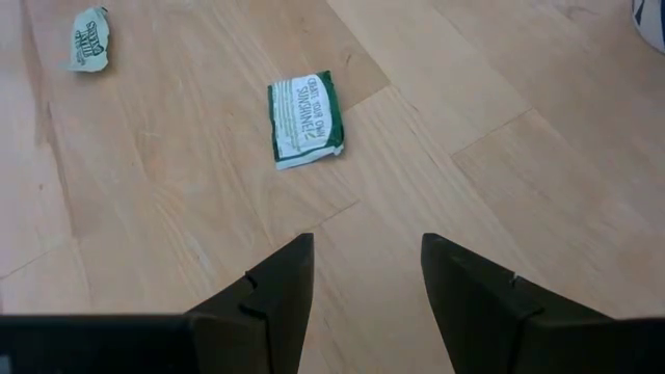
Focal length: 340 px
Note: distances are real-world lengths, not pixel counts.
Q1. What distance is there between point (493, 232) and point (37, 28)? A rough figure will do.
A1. Roughly 334 mm

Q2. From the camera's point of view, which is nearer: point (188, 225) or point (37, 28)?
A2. Point (188, 225)

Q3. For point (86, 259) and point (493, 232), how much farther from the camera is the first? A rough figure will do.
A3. Roughly 32 mm

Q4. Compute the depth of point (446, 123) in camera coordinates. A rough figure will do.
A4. Roughly 162 mm

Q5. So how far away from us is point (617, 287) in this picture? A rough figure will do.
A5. Roughly 127 mm

